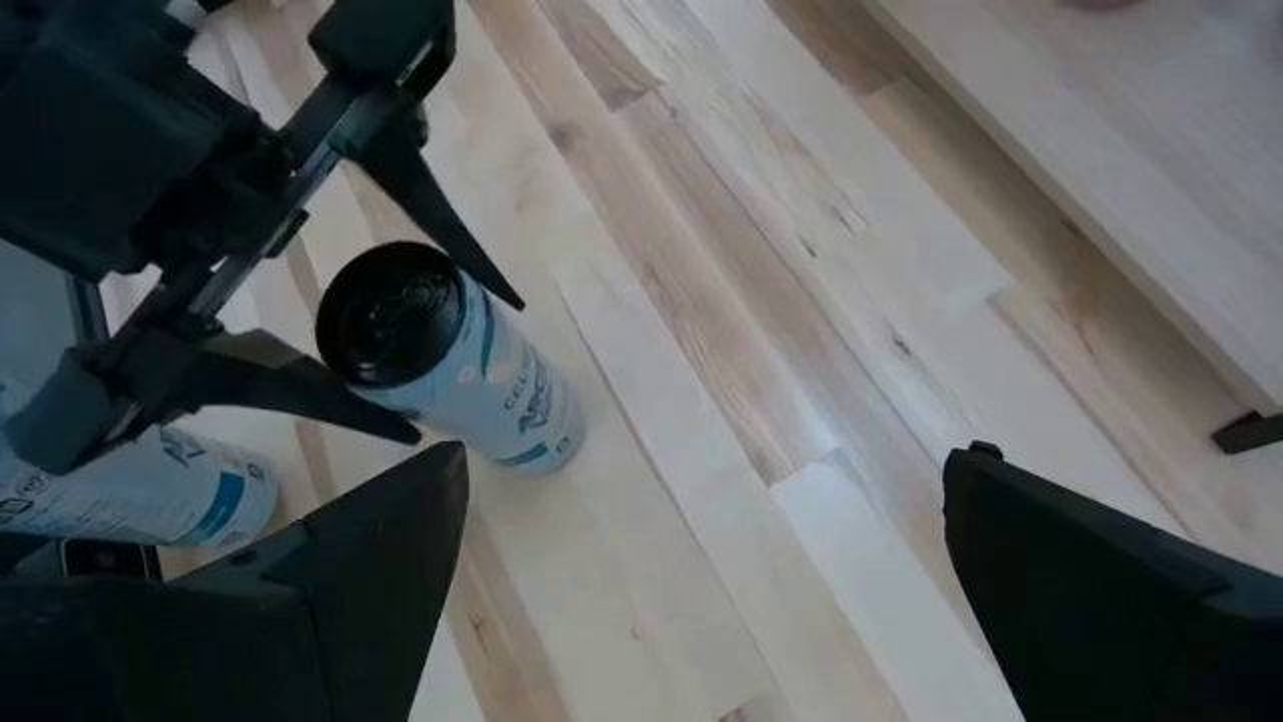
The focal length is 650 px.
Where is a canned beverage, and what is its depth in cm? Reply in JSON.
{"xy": [421, 343], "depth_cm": 21.5}
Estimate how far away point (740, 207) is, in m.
0.392
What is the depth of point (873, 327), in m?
0.354
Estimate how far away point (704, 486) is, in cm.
33.9
